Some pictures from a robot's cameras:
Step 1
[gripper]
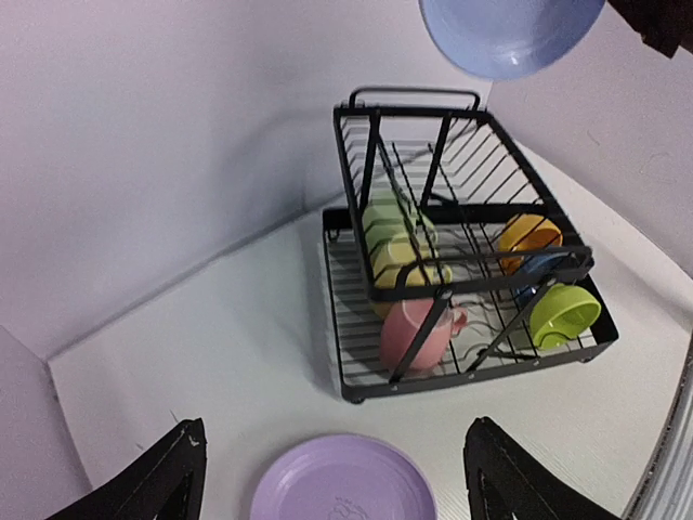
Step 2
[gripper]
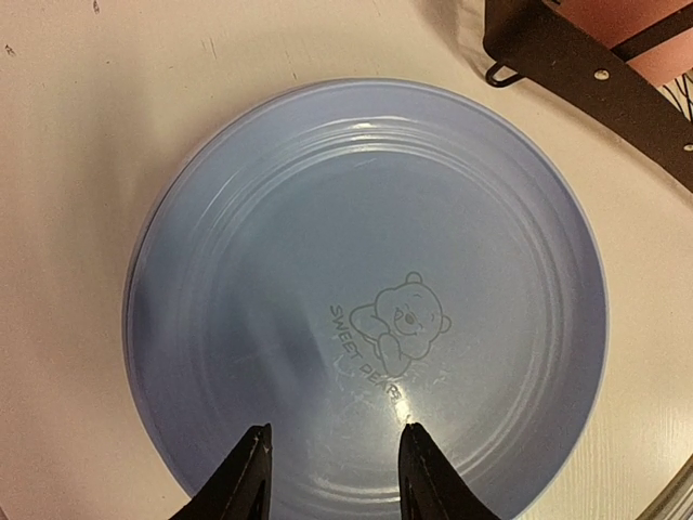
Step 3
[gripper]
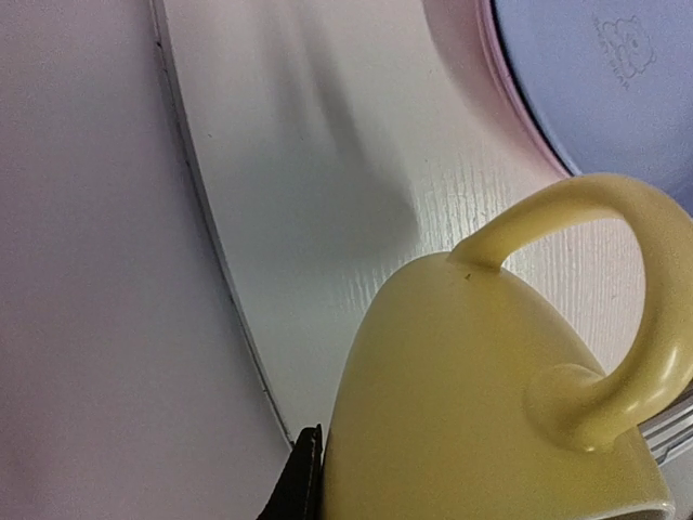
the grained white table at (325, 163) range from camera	7.5 inches
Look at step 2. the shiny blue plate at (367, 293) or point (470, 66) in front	the shiny blue plate at (367, 293)
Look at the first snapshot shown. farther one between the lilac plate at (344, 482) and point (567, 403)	point (567, 403)
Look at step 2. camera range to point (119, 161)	5.9 inches
